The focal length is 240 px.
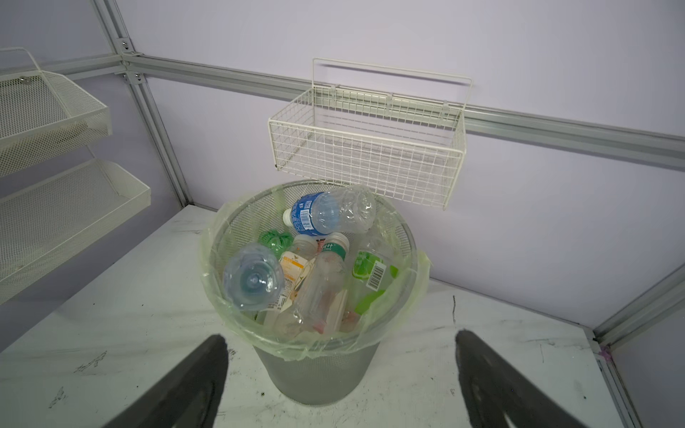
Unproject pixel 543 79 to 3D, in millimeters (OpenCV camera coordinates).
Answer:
(295, -172, 344)

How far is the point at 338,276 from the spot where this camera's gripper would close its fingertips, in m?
0.205

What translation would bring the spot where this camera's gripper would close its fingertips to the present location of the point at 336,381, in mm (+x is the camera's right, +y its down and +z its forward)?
(-1, 176, 239)

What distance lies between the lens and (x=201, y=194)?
0.792 m

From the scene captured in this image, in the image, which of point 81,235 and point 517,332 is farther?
point 517,332

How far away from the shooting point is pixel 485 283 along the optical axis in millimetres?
591

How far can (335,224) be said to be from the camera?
1.107 ft

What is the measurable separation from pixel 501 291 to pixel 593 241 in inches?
8.14

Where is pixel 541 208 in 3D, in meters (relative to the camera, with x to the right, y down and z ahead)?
(0.380, 0.003, 0.450)

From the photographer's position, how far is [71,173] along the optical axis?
51.2 centimetres

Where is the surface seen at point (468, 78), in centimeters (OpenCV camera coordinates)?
(20.0, -18.6, 37.0)

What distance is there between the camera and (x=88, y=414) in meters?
0.395

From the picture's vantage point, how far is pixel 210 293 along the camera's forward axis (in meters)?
0.243

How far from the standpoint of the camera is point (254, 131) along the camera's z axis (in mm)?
576

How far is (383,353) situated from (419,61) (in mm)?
505

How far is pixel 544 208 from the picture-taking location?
448mm

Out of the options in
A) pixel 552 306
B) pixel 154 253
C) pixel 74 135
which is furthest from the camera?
pixel 154 253

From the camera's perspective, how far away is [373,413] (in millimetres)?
411

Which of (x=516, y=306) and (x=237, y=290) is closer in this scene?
(x=237, y=290)

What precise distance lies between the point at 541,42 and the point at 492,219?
11.48 inches

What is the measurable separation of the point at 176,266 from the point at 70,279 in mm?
214

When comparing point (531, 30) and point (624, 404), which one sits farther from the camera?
point (624, 404)

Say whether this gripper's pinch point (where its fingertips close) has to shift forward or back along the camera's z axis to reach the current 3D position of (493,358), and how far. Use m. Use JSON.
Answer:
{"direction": "back", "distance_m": 0.020}

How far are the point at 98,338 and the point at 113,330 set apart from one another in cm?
2.4

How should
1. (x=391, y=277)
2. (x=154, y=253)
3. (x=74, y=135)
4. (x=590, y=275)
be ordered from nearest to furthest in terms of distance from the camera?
(x=391, y=277) < (x=74, y=135) < (x=590, y=275) < (x=154, y=253)

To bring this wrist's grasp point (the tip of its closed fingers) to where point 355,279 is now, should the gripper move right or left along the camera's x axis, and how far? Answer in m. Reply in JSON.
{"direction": "right", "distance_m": 0.023}

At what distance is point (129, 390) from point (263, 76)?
23.17 inches
